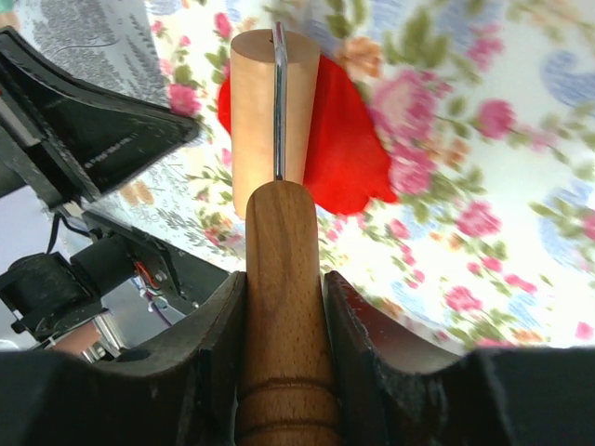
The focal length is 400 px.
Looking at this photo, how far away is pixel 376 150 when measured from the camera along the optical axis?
7.95 inches

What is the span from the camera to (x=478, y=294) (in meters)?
0.212

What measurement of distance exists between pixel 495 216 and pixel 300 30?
4.99 inches

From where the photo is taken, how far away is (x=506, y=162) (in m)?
0.168

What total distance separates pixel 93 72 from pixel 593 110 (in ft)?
1.170

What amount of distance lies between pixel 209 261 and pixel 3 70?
0.236 meters

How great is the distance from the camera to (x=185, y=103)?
0.926ft

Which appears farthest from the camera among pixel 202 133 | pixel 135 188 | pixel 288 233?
pixel 135 188

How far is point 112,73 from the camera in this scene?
0.327 meters

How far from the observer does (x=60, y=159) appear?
0.231 meters

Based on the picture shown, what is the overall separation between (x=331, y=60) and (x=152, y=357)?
0.540 ft

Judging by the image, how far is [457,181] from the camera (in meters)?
0.185

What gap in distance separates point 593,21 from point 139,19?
0.256 m

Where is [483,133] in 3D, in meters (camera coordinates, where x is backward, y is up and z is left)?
(-0.166, 0.037, -0.077)

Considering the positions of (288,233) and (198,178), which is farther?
(198,178)

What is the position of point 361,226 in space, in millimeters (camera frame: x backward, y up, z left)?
(-239, -2, -38)

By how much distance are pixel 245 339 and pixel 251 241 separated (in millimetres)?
35

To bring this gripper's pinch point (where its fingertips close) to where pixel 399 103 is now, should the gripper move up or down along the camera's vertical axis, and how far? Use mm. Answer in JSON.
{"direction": "up", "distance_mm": 74}

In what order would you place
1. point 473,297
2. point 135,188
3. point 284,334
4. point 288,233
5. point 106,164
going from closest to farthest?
point 284,334
point 288,233
point 473,297
point 106,164
point 135,188

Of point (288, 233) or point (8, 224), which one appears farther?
point (8, 224)

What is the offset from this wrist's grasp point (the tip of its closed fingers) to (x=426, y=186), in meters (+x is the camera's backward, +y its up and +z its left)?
(-0.048, 0.038, -0.066)

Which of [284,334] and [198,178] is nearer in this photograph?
[284,334]

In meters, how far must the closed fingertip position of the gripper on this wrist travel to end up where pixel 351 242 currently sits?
0.109

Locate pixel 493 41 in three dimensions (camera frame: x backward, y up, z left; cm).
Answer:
(-14.7, 6.6, -7.1)

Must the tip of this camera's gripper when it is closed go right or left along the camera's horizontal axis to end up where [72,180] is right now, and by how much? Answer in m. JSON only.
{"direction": "left", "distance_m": 0.134}

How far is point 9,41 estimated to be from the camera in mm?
208

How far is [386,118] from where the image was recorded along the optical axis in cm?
19.1
